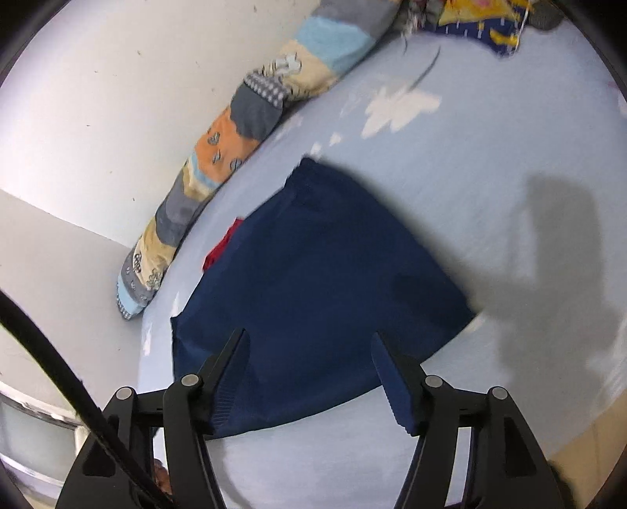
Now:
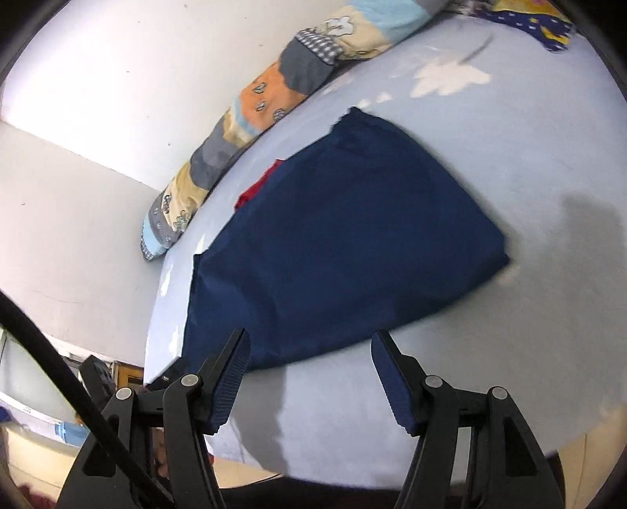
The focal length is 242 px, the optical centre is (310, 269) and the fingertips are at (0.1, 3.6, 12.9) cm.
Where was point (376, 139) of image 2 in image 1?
[330, 191]
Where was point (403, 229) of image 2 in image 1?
[366, 289]
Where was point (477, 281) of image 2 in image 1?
[446, 338]
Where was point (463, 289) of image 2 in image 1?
[433, 347]
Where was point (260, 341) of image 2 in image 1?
[245, 406]
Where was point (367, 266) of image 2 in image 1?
[336, 330]
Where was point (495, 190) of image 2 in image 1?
[454, 234]
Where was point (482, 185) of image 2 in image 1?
[440, 229]
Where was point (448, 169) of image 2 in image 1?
[405, 216]
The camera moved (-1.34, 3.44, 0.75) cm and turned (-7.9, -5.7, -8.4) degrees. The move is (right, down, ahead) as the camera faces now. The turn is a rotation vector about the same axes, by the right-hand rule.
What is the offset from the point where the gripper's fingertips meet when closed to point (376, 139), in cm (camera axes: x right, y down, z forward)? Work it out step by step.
Match in image 1: (330, 191)
Lens distortion: too large to triangulate
Estimated depth ≈ 26.8 cm
Right of the camera ≈ 8.5 cm
Down from the camera ≈ -16.6 cm
From the fingertips = (right, down, depth) − fingertips = (8.5, -16.6, 26.8) − (0.1, 3.6, 12.9) = (8.4, -20.2, 13.9) cm
Would the fingertips close on that exact spot? no
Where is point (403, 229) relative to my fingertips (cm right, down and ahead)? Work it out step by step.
Match in image 1: (366, 289)
Lens distortion: too large to triangulate
Estimated depth ≈ 20.3 cm
Right of the camera ≈ 8.4 cm
Down from the camera ≈ -3.6 cm
From the fingertips = (right, down, depth) − fingertips = (8.4, -3.6, 20.3) − (0.1, 3.6, 12.9) = (8.3, -7.2, 7.4) cm
Would the fingertips close on that exact spot? no
